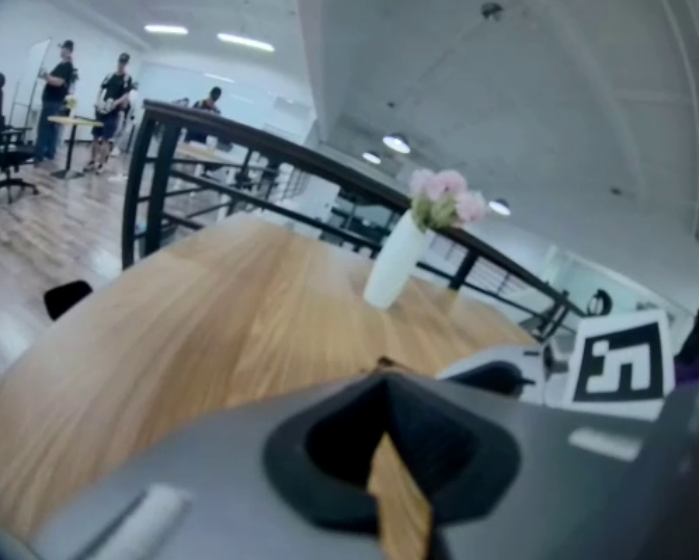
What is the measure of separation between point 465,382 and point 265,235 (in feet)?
1.740

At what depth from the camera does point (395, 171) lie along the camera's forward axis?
5.824m

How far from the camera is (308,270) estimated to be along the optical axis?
1.477 feet

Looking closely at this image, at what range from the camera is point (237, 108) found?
3357mm

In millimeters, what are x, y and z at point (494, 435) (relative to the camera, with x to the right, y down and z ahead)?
(37, 43, 41)

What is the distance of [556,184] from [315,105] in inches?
208.87

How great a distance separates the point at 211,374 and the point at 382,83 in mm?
4665

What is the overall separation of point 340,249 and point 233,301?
44.8cm

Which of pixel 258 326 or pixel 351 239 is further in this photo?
pixel 351 239

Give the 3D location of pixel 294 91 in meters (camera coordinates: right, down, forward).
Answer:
(-1.239, -3.698, 3.341)

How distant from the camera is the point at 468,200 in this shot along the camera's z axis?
0.282 meters

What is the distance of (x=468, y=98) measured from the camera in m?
2.480

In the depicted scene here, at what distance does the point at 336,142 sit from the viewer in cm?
538.5

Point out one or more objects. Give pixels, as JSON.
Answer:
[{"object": "black railing", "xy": [142, 188]}]

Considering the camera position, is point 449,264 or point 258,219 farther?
point 449,264

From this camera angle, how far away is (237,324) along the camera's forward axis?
242 millimetres

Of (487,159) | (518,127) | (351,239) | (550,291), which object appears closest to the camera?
(351,239)

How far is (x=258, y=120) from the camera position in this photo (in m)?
3.588
